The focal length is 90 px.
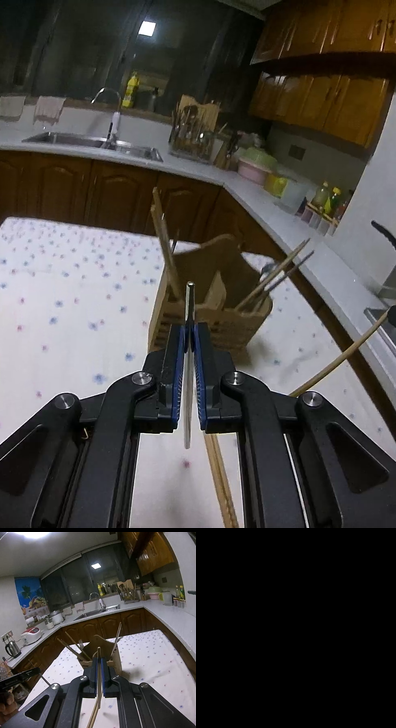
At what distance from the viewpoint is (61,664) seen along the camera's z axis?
55.2cm

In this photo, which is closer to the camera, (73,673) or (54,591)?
(73,673)

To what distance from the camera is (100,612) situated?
5.238 ft

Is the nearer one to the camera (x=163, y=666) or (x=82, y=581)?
(x=163, y=666)

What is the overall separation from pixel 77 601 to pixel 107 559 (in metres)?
1.203

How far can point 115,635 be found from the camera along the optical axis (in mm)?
1456

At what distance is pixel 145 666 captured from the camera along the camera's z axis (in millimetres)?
340

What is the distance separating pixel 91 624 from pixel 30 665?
42.62 inches

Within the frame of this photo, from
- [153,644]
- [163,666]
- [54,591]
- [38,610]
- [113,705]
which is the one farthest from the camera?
[54,591]

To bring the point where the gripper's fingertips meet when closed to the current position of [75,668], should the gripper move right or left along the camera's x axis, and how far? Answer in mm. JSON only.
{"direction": "left", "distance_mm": 132}

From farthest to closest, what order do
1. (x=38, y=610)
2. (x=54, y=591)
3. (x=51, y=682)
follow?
(x=54, y=591), (x=38, y=610), (x=51, y=682)

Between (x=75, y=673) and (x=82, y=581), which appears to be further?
(x=82, y=581)

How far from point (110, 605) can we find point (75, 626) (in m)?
0.798

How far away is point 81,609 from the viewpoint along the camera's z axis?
77.01 inches

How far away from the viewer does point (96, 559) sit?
163.9 centimetres

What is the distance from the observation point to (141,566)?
49.27 inches

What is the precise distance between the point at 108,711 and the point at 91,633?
52.79 inches

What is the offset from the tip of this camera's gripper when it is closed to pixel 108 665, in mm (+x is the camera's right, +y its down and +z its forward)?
(36, 76, 169)

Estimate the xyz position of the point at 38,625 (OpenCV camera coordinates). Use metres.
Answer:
(-1.269, -0.116, 1.688)

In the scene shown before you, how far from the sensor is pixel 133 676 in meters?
0.321

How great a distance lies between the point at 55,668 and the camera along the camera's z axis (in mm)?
519

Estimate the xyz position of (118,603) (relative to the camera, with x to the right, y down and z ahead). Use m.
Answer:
(0.400, -0.525, 1.737)

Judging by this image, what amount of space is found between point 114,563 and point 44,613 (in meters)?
2.038

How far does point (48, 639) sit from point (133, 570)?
6.803 feet

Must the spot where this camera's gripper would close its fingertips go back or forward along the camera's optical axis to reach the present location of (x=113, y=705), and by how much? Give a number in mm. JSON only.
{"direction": "forward", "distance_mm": 102}

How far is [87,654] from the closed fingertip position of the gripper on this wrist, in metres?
0.265

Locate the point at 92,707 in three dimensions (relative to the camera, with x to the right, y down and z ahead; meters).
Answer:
(-0.019, 0.270, 0.242)
